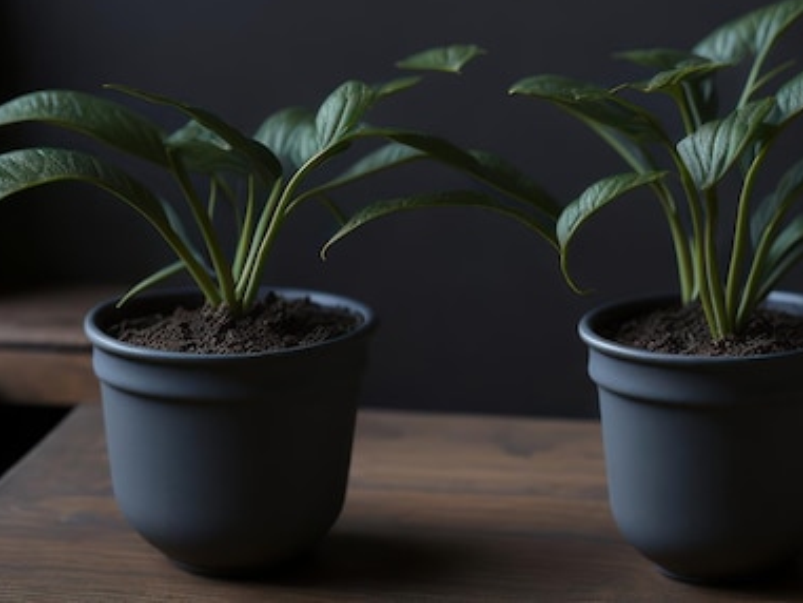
> Depth to the matte gray planter near (228, 439), please. Give it in centimeters.
From the lens, the matte gray planter near (228, 439) is about 110.6 centimetres away.
> I'd like the distance from the camera to the plant pot rim near (194, 296). Give it in centimeters.
Along the camera's viewing axis, the plant pot rim near (194, 296) is 120.8 centimetres out.
> I'd like the distance from the camera to the potted plant near (228, 336). Give it in centimeters.
The camera depth at the potted plant near (228, 336) is 112.1 centimetres.
> How far does the potted plant near (228, 336) sit from the matte gray planter near (228, 439) in centimeters?
A straight line from the matte gray planter near (228, 439) to the potted plant near (228, 336) would be 5.2 centimetres long.
> The point at (224, 306) vs the point at (534, 3): is the first one nearer the camera? Reply YES or NO.
YES
